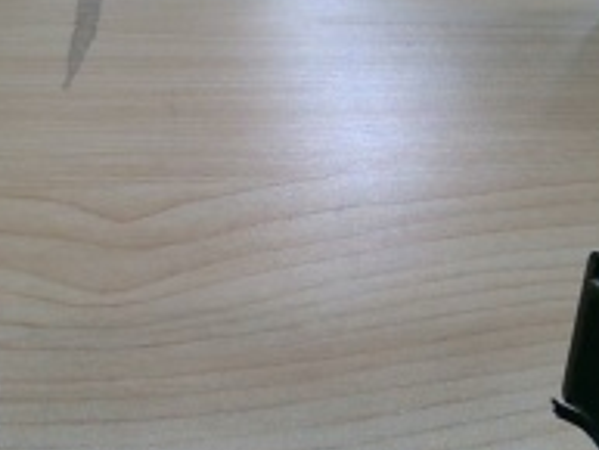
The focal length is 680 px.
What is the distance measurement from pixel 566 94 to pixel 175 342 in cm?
16.1

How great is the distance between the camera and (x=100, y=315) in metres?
0.15

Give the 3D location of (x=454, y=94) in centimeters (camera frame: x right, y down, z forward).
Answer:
(4.9, -4.2, 23.1)

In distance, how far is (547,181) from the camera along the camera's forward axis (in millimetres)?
201

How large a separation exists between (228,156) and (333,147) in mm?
32

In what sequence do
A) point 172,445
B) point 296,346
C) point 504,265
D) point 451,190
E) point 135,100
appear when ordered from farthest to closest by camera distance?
point 135,100 > point 451,190 > point 504,265 > point 296,346 > point 172,445

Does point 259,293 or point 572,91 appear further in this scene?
point 572,91

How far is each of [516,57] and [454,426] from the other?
159mm

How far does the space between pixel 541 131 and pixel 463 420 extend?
0.11 metres

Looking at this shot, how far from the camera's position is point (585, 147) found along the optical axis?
8.44 inches

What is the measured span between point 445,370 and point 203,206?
2.94 inches

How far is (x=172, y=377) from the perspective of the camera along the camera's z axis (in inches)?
5.45

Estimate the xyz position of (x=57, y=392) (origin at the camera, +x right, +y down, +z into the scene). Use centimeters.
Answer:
(-5.0, 3.5, 13.2)

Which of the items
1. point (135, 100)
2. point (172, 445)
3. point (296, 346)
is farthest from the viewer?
point (135, 100)

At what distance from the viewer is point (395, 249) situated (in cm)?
17.4

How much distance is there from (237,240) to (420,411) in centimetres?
6.2

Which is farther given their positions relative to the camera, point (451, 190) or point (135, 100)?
point (135, 100)

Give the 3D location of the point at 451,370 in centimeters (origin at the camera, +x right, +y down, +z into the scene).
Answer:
(3.2, 3.1, 14.7)

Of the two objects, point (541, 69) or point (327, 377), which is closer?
point (327, 377)

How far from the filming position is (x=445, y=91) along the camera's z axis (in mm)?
232

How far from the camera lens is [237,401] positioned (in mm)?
136

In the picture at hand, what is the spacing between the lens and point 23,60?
0.23 m

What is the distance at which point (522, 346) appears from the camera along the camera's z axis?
155 millimetres
